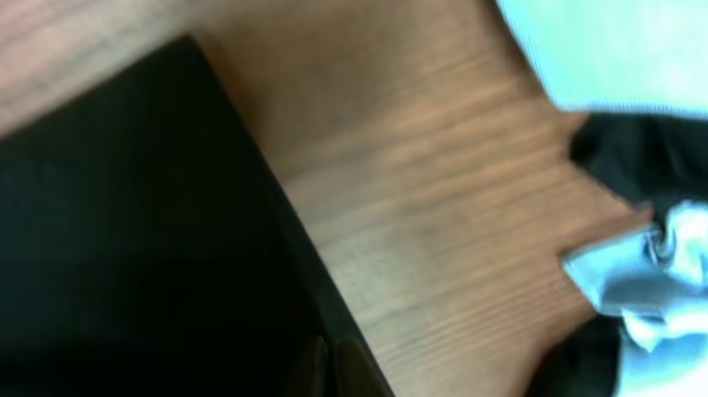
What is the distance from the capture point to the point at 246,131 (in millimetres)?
131

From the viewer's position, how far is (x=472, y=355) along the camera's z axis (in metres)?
0.189

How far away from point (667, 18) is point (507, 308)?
113 millimetres

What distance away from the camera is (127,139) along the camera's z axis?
124 mm

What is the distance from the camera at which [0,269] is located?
0.131 meters

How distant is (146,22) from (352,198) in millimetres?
79

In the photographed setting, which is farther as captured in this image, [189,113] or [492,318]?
[492,318]

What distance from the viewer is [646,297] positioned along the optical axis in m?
0.167

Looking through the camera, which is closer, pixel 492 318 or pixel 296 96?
pixel 296 96

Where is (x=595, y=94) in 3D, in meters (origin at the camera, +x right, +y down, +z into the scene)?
(0.066, -0.029, 0.125)

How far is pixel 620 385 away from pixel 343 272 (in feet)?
0.386

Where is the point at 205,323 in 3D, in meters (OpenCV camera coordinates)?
(-0.052, 0.044, 0.153)

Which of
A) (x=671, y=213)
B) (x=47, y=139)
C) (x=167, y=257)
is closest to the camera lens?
(x=47, y=139)

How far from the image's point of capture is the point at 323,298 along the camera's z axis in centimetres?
16.0

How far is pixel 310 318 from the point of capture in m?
0.161

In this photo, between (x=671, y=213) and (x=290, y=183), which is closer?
(x=290, y=183)

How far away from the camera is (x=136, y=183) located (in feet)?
0.424

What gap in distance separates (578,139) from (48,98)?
163 millimetres

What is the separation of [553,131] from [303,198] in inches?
3.42

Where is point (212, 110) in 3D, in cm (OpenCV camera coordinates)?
(-4.1, -2.5, 12.6)

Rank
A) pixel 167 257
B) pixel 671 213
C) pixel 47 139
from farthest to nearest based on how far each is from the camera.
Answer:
pixel 671 213
pixel 167 257
pixel 47 139

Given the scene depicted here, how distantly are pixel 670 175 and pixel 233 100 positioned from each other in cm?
13.7

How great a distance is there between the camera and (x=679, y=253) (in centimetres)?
17.1
